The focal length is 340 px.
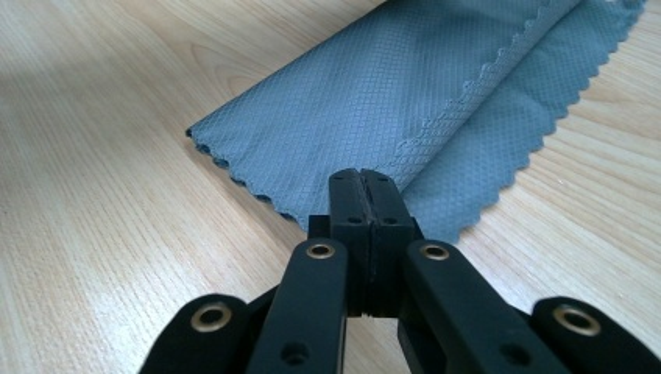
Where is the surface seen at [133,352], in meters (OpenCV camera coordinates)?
(-0.065, 0.055, 0.111)

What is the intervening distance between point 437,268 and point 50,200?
16.6cm

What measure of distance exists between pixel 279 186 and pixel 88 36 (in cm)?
19.6

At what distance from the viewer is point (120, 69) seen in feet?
0.659

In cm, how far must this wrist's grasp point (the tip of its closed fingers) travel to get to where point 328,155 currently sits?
4.1

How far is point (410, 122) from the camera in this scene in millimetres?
159

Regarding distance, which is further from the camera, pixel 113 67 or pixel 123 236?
pixel 113 67

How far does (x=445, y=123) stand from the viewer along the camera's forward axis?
0.492 ft

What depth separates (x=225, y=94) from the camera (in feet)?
0.598

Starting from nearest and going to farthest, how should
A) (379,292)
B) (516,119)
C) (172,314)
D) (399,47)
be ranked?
(379,292), (172,314), (516,119), (399,47)

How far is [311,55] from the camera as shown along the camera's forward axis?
0.622ft

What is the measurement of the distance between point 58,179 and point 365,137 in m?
0.142

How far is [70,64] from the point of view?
0.207 meters

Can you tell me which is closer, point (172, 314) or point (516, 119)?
point (172, 314)

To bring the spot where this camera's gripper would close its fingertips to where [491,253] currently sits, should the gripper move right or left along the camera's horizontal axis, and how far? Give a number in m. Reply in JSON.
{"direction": "right", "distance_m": 0.050}

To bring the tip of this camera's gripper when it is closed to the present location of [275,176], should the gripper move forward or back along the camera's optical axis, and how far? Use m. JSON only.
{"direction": "forward", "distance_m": 0.027}

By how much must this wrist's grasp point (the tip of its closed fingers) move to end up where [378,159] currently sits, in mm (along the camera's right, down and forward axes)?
(12, -20, 31)

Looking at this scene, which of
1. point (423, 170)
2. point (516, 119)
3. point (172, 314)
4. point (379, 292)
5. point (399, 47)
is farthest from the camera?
point (399, 47)

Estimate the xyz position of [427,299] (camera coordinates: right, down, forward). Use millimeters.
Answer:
(18, 21, 62)

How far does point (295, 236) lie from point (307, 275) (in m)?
0.066

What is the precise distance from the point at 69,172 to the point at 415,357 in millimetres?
170

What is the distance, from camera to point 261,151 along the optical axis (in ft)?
0.496

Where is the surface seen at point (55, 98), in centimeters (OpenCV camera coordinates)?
(-15.4, -5.0, 18.8)

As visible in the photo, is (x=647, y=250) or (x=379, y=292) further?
(x=647, y=250)

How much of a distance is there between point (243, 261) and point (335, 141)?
0.064 metres

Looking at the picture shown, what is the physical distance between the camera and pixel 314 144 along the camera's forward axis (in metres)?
0.151

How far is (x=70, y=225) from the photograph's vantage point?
5.52 inches
